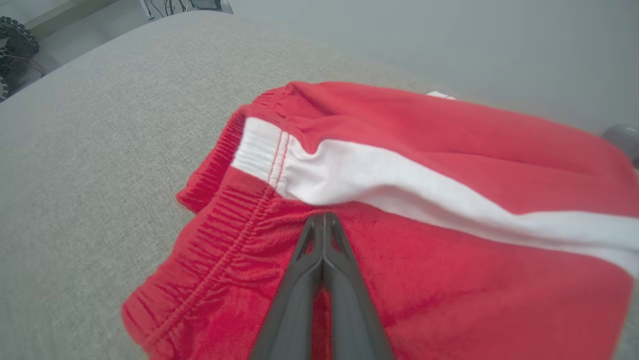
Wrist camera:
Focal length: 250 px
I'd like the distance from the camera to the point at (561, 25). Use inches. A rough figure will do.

Roughly 11 inches from the viewpoint.

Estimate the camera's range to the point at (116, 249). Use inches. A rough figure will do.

That's 6 inches.

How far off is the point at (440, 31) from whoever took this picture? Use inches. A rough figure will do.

Estimated at 15 inches.

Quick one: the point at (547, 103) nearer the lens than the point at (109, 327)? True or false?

false

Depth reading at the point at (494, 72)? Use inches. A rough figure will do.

Its depth is about 15 inches.

